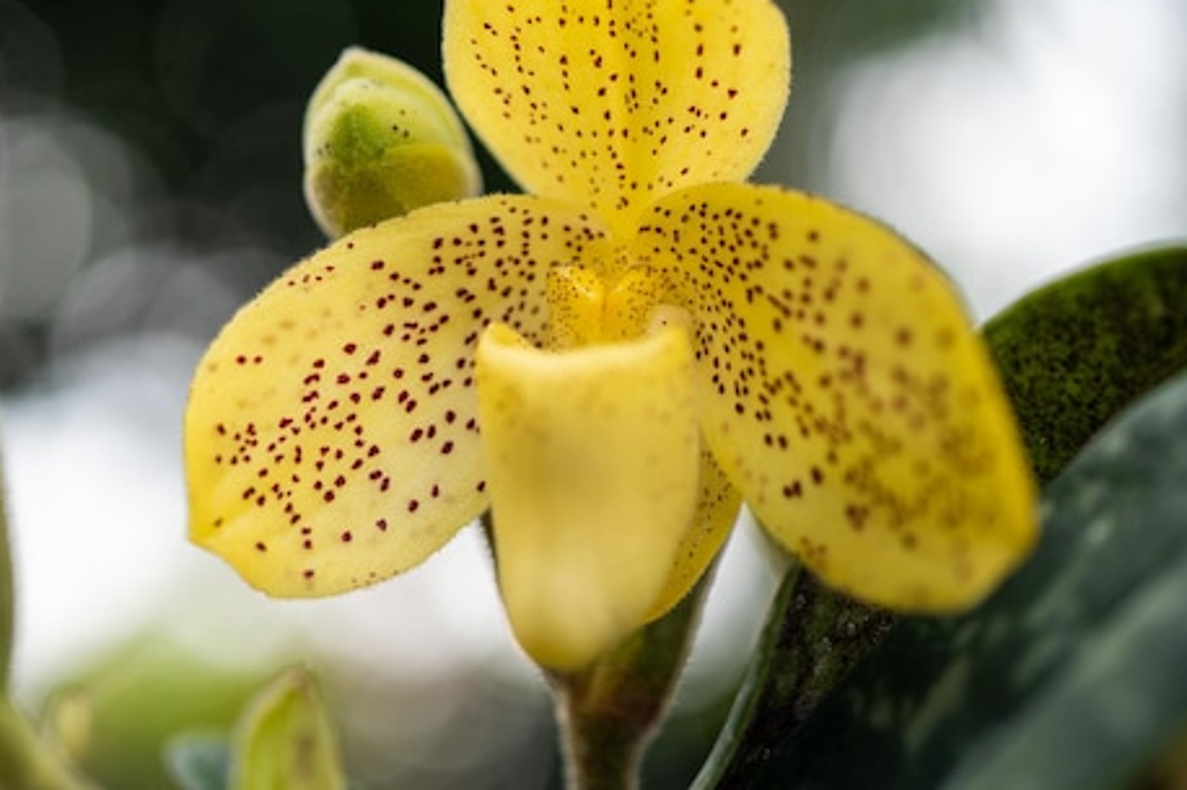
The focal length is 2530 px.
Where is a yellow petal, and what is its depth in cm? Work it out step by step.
Position in the image: (366, 392)
Endpoints: (231, 563), (522, 195)
Size in the image = √((522 - 231)² + (563 - 195)²) = 469 px
True size ≈ 3.4 cm
Depth = focal length × true size / size in the image = 2530 × 3.4 / 469 = 18.3 cm
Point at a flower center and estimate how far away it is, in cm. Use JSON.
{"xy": [605, 306], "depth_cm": 18.4}
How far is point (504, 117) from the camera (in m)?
0.185
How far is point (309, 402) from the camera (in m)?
0.185
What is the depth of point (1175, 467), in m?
0.145
